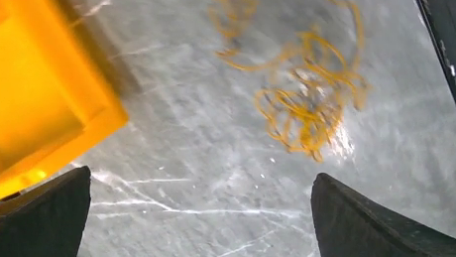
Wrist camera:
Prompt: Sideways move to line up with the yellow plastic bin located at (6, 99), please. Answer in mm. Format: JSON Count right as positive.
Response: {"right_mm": -173}

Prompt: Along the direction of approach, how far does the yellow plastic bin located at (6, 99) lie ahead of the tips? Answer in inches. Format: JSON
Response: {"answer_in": 5.8}

